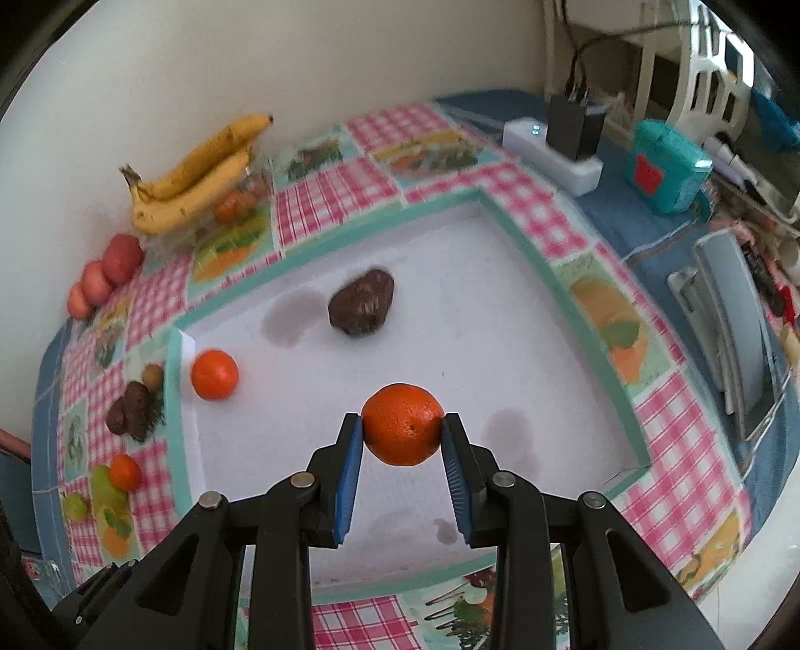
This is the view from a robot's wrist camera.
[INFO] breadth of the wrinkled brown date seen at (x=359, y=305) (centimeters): 3.5
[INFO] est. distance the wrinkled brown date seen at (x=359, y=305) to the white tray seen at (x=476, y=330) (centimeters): 7.8
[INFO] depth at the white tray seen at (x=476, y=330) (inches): 7.8
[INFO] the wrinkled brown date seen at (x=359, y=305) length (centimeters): 5.0
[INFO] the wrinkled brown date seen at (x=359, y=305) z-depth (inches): 7.4
